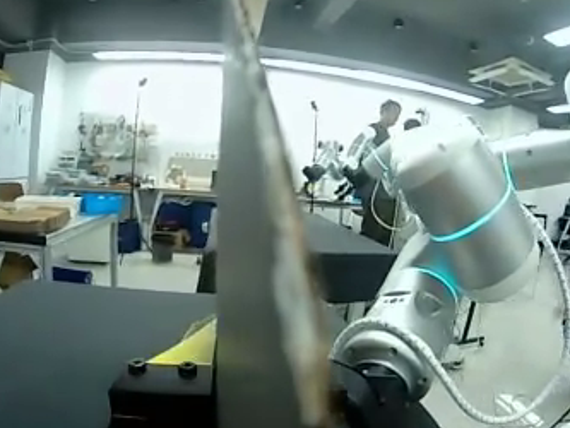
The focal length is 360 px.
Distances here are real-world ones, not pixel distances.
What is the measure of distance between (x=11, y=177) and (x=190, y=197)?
2.200m

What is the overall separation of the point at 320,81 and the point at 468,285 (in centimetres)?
511.7

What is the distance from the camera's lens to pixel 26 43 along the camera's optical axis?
337.0 centimetres

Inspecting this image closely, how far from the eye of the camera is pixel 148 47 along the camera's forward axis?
3961 millimetres

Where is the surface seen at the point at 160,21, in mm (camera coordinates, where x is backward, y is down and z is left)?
(-3916, -2472, 1516)

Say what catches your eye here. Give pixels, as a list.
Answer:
- lid [261, 208]

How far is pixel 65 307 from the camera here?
56.1cm

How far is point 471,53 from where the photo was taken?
4899mm

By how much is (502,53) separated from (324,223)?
5.130 m

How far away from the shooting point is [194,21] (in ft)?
13.177

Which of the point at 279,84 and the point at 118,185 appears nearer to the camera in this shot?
the point at 118,185

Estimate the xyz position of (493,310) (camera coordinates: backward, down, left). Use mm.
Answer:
(-2725, 847, -1876)

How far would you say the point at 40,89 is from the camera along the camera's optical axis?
11.523 ft

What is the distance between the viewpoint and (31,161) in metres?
3.592

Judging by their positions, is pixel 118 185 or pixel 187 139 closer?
pixel 118 185

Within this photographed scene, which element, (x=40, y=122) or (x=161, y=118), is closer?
(x=40, y=122)

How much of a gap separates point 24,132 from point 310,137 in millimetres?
3797

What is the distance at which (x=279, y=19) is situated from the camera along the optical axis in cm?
422.8
